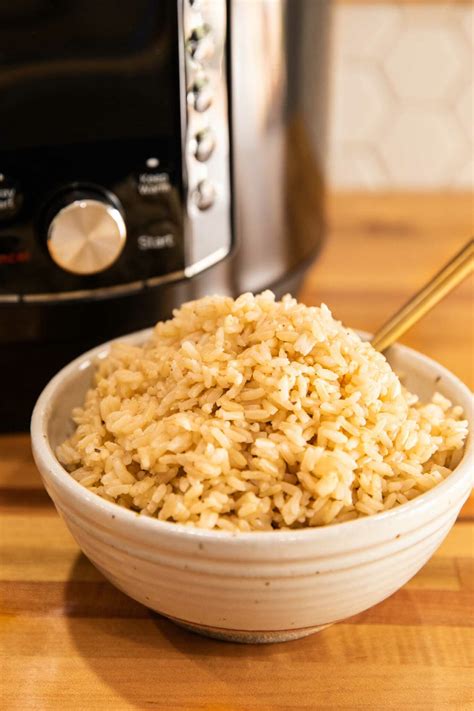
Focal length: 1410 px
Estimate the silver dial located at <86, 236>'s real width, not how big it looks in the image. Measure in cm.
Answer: around 3.3 cm
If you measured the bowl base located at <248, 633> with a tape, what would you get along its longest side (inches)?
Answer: around 2.3 in
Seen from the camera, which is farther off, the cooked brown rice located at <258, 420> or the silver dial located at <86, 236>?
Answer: the silver dial
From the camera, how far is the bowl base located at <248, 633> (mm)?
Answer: around 485 mm
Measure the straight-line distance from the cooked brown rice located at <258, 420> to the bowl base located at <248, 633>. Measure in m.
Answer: around 0.073 m
